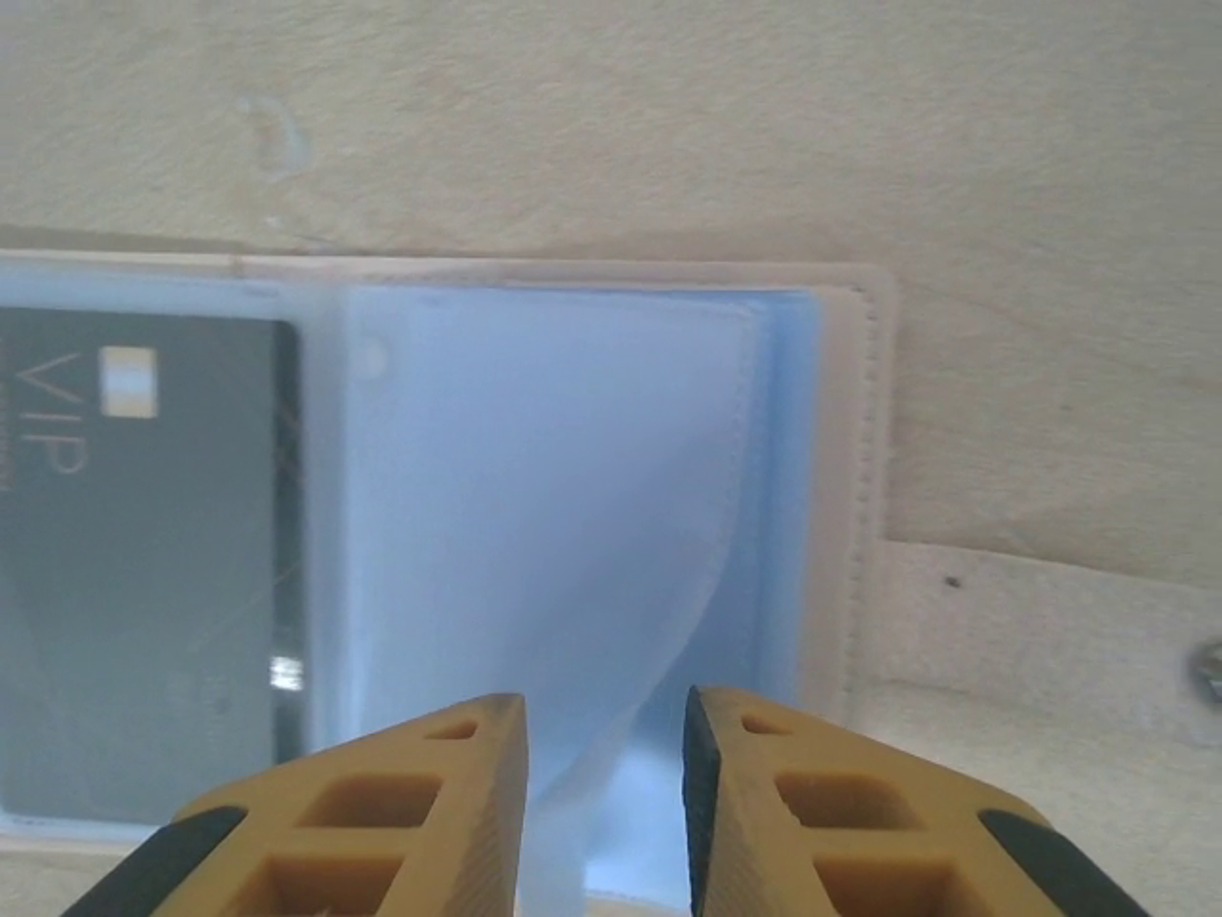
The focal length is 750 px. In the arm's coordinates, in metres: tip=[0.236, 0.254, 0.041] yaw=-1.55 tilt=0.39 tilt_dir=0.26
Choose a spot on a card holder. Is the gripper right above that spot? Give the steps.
Card holder: at (556, 497)
Spot straight below the gripper: (627, 659)
Gap right in the image ≈ -0.011 m
Gap up in the image ≈ 0.025 m
Image right, in the arm's axes = (cos(yaw), sin(yaw)) = (cos(-1.55), sin(-1.55)) = (0.021, -1.000)
Image up, in the arm's axes = (-sin(yaw), cos(yaw)) = (1.000, 0.021)
Move = gap right × image right + gap up × image up = -0.011 × (0.021, -1.000) + 0.025 × (1.000, 0.021) = (0.025, 0.012) m
Goal = tip + move = (0.236, 0.254) + (0.025, 0.012) = (0.261, 0.266) m
Distance to move = √(0.025² + 0.012²) = 0.028 m
Lined up (within 0.02 m)? 0.028 ≥ 0.02, so no
